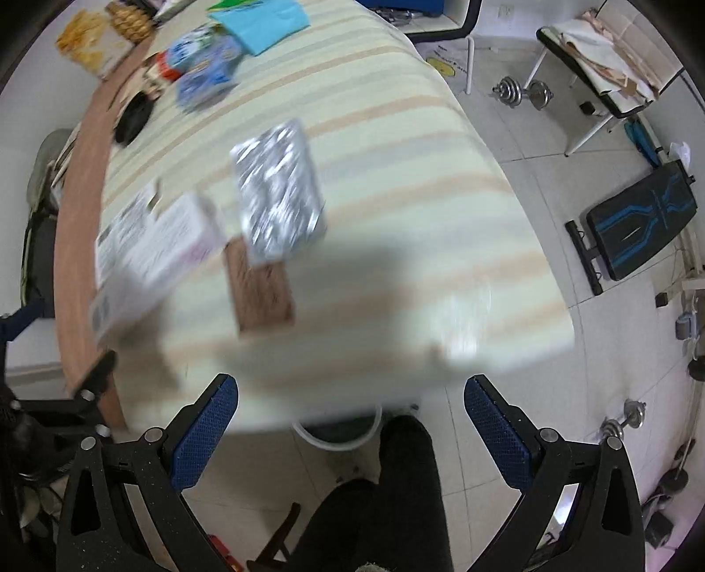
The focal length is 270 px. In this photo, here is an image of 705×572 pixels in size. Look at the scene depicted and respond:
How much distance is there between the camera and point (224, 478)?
3.289ft

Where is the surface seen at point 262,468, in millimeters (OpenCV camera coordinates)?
(-380, 741, 969)

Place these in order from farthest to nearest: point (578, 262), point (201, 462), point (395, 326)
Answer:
point (578, 262) → point (395, 326) → point (201, 462)

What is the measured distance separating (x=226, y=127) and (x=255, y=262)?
147 millimetres

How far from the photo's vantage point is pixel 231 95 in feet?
0.671

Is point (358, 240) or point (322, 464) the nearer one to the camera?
point (358, 240)

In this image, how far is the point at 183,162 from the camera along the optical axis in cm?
21.1

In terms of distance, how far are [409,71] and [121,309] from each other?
0.368 m

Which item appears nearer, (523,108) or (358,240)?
(358,240)

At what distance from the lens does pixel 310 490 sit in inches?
36.66

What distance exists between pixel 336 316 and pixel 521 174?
1.066 metres

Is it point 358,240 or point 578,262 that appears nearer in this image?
point 358,240

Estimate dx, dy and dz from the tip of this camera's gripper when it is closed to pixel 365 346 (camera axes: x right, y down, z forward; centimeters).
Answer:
(0.9, -0.6, 4.4)

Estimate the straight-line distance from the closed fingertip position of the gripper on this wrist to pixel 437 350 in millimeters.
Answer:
65

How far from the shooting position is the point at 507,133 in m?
0.832

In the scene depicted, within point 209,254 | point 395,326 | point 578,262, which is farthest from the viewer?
point 578,262

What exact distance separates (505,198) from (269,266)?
0.180 meters

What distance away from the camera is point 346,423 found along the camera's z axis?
741 millimetres

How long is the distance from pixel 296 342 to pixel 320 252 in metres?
0.063

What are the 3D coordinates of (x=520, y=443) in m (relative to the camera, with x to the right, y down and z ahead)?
(0.051, 0.043, 0.060)

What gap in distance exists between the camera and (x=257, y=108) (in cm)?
19.6

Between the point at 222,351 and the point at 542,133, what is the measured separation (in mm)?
1359

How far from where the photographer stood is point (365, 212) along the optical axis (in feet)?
0.572

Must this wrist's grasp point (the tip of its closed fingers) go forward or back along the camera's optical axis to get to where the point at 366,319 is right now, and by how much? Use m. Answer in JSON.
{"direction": "forward", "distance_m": 0.044}

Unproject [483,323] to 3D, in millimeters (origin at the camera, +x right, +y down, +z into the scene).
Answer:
(86, 16, 158)

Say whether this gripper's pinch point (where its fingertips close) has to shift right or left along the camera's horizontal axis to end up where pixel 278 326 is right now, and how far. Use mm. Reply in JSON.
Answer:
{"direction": "left", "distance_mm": 51}

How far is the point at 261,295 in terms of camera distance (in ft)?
0.614
